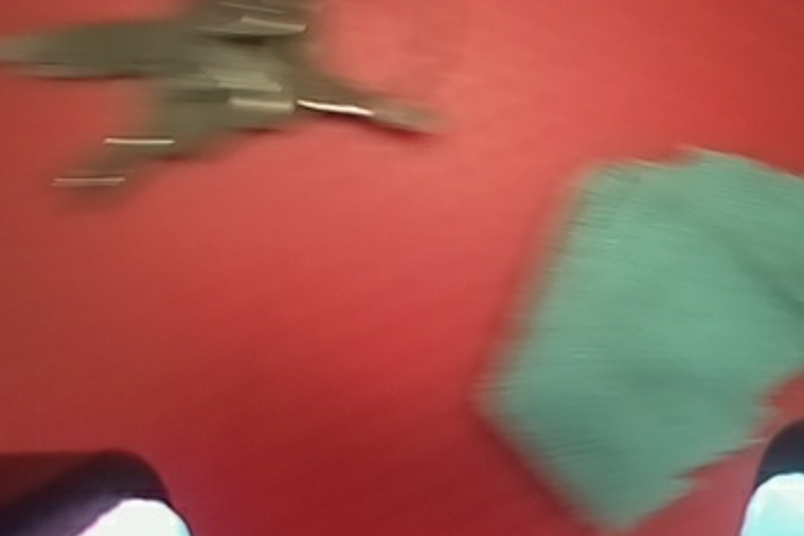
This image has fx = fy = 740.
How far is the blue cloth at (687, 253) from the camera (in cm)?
19.9
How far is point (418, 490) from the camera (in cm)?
19.3
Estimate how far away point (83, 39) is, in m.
0.175
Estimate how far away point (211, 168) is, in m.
0.183
